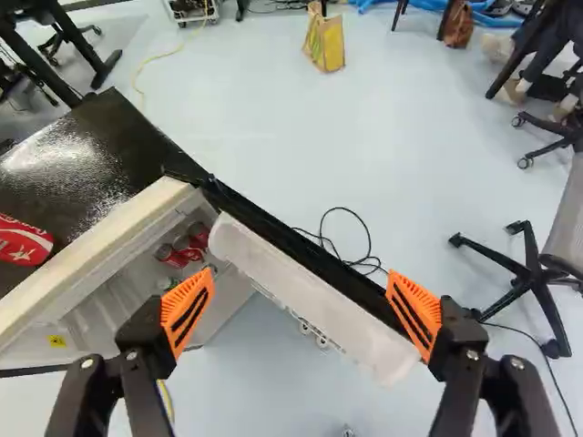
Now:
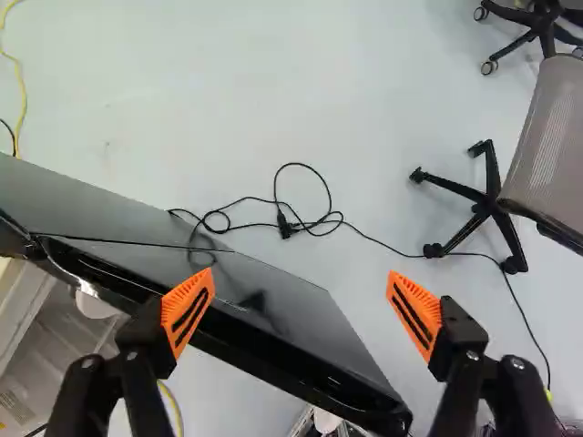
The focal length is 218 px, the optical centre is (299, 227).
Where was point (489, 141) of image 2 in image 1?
[527, 222]
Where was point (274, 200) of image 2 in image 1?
[319, 235]
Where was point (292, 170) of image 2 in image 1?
[339, 214]
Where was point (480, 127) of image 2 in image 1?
[517, 210]
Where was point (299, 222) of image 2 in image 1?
[338, 259]
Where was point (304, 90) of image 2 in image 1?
[360, 155]
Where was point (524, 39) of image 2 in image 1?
[558, 145]
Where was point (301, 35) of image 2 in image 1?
[363, 117]
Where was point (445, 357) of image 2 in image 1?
on the gripper
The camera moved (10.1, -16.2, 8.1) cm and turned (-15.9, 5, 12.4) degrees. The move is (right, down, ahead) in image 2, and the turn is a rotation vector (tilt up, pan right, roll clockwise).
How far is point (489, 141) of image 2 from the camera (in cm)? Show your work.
Match in image 1: (527, 222)
Lens distortion: too large to triangulate
Depth ≈ 101.8 cm
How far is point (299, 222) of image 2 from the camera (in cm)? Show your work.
Match in image 1: (338, 259)
Lens distortion: small
Corrected for the turn = (338, 259) rotated by (15.9, -5, -12.4) degrees = (318, 192)
Disparity in y = 192 − 222 = -30 px
Pixels from centre = 192 − 227 = -35 px
Depth = (focal length × move down − pixels from centre × move ahead) / disparity = (218 × (-16.2) − (-35) × 8.1) / (-30) = (-3531.6 − (-283.5)) / (-30) = -3248.1 / (-30) = 108.3 cm
